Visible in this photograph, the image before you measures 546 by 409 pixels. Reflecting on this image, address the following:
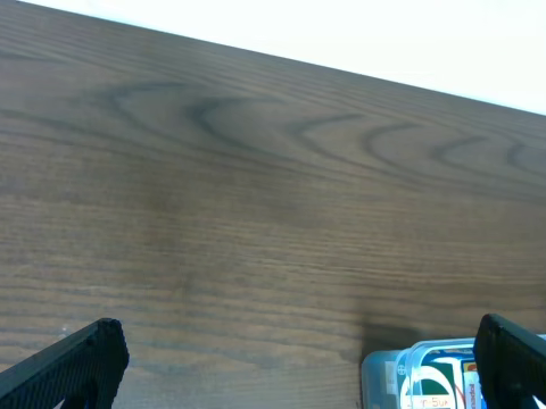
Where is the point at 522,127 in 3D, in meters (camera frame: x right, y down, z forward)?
(0.386, -0.119, 0.547)

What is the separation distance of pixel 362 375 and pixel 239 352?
12.0cm

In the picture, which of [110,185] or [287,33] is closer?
[110,185]

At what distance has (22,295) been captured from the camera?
0.975 feet

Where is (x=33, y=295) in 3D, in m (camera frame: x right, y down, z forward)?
(-0.189, 0.072, 0.299)

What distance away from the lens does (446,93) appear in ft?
1.713

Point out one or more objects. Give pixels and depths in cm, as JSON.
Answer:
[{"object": "container", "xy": [382, 369], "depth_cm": 31.5}]

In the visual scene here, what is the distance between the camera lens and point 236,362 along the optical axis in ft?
1.058

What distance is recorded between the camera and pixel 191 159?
0.376 meters

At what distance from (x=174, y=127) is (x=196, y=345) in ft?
0.698

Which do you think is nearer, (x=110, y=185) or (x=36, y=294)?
(x=36, y=294)

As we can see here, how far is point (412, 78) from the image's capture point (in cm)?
49.7

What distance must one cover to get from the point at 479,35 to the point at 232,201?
358mm

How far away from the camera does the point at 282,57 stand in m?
0.457

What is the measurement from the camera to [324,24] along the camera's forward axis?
41.3cm

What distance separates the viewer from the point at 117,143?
14.19 inches

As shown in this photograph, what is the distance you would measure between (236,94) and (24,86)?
201mm
